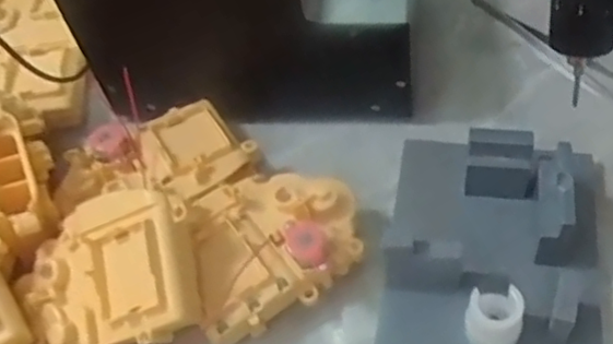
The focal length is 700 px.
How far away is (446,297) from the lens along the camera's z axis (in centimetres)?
34.4

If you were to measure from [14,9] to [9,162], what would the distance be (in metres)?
0.16

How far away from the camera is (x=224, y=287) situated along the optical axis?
34.3cm

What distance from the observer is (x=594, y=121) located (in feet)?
1.33

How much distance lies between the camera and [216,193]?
37.2cm

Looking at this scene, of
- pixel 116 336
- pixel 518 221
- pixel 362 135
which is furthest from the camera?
pixel 362 135

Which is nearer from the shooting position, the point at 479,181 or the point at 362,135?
the point at 479,181

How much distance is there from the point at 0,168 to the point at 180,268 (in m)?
0.11

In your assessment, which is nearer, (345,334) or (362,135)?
(345,334)

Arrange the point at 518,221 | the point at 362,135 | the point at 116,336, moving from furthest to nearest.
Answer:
the point at 362,135
the point at 518,221
the point at 116,336

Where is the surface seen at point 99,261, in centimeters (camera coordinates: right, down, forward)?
(-9.1, 4.0, 33.7)

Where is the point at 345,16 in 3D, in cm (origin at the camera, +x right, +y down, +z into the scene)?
(2.2, -8.3, 37.5)

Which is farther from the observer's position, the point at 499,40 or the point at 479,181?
the point at 499,40

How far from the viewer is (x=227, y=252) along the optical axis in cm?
35.8

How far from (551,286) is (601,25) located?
13.3cm

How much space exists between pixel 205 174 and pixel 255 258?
59 mm

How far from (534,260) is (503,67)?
149 millimetres

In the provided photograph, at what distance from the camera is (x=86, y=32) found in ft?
1.34

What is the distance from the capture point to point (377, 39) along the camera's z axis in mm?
377

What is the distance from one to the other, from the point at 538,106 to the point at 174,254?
9.28 inches

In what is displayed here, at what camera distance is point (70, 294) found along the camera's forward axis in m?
0.35

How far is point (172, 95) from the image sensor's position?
18.02 inches

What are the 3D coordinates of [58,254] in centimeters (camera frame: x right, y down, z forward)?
(-11.6, 4.0, 36.0)
